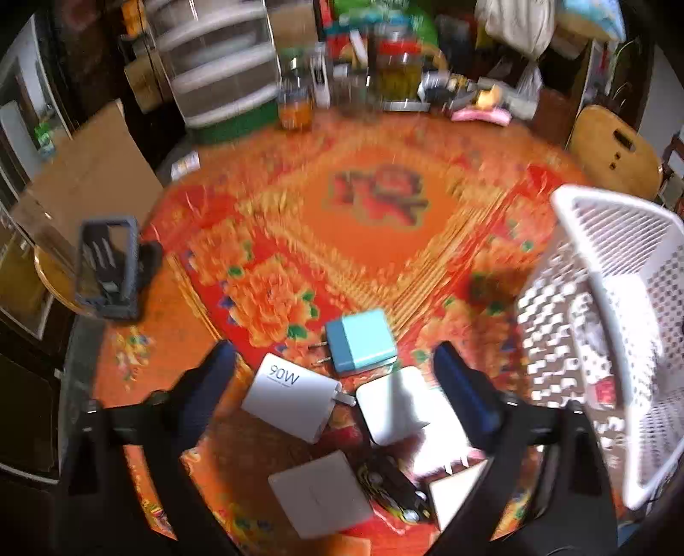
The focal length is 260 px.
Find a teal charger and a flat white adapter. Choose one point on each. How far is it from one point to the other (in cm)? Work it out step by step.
Teal charger: at (361, 340), depth ≈ 18.7 cm
Flat white adapter: at (325, 492), depth ≈ 12.3 cm
Difference across the image ≈ 9.5 cm
Depth difference = 18.7 − 12.3 = 6.4 cm
Total distance = √(difference across the image² + depth difference²) = √(9.5² + 6.4²) = 11.5 cm
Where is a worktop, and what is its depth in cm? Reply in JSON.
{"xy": [384, 240], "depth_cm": 27.7}
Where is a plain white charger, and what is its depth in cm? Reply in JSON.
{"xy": [391, 404], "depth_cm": 15.6}
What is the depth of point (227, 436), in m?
0.18
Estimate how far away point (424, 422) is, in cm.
14.4
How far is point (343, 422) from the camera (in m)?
0.18
